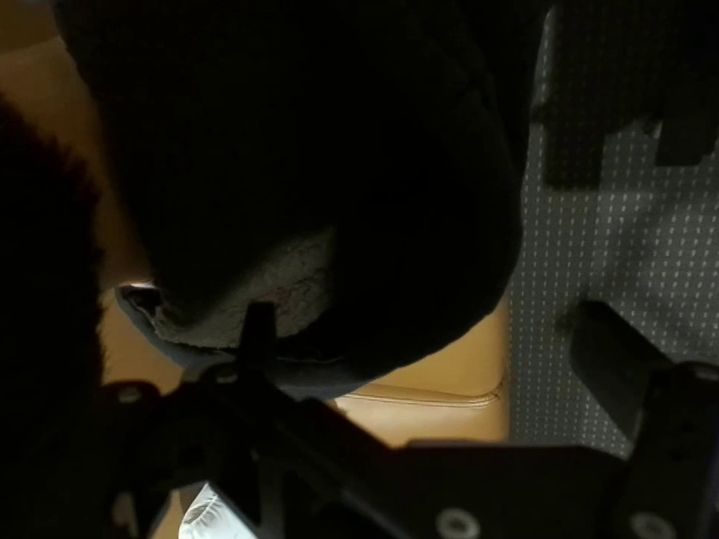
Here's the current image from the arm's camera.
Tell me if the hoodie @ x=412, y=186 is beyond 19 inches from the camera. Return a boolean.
False

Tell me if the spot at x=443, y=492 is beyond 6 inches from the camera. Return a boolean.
False

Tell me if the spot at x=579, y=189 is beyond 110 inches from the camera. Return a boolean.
False

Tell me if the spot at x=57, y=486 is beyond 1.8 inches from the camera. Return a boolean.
True

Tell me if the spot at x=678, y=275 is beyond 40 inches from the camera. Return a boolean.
True

